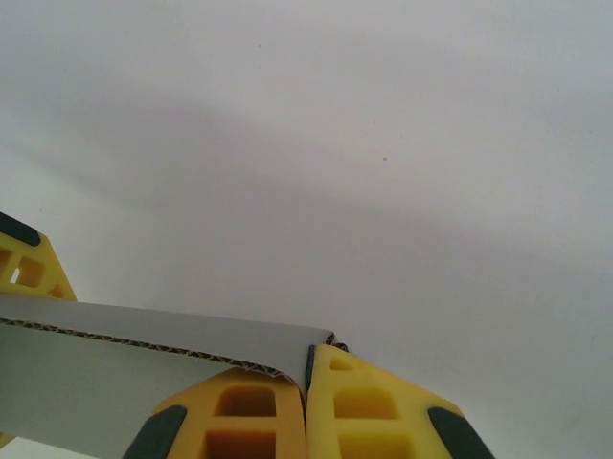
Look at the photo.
Query: Let me know the depth of the spot at (441, 30). I need it in mm. Just the number.
Result: 282
Query: At what distance from the camera does the spot at (551, 54) appear? I need it in mm. Just the number.
Result: 254
Query: Is the spot at (249, 189) more remote from the camera than the spot at (531, 338)? True or false?
Result: true
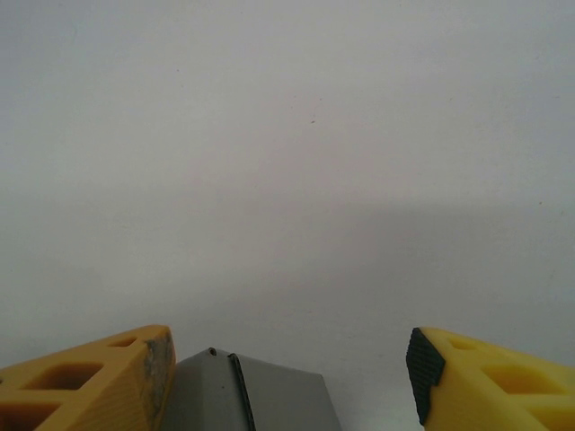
Query: Let me know the depth of the spot at (126, 404). I need it in mm. Just the number.
Result: 71
Query: At what distance from the camera does the spot at (117, 65) appear? I need it in mm. Just the number.
Result: 366
Query: Is the spot at (543, 250) more remote from the camera than the spot at (49, 104)? True or false?
Result: false
